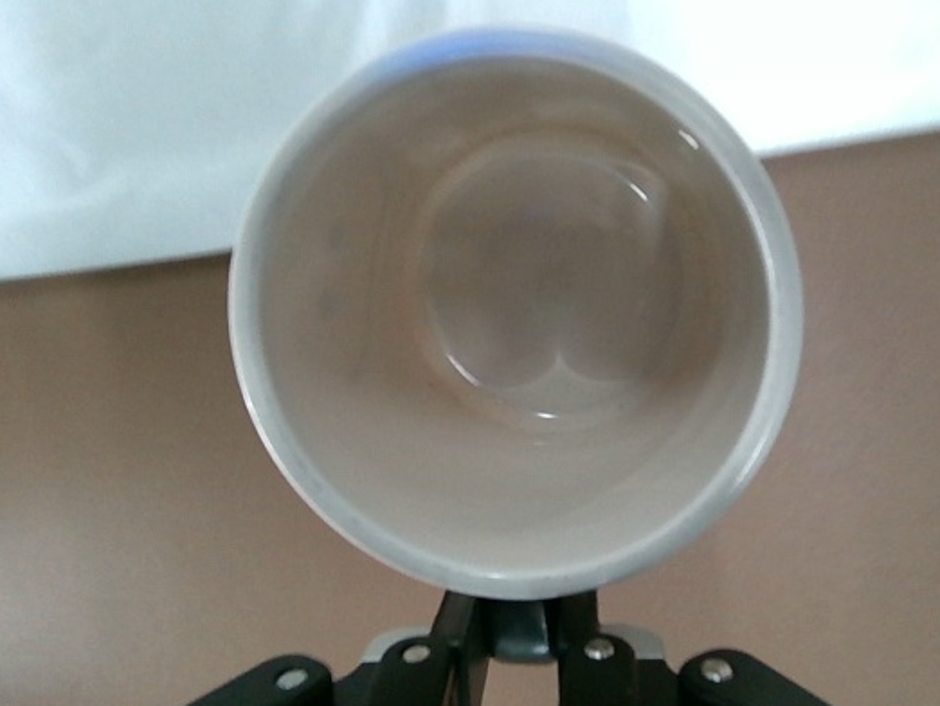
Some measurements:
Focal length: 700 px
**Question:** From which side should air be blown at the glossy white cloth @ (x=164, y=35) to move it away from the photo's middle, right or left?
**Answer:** Right

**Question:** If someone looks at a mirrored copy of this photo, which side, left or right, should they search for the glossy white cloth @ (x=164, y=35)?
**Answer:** Right

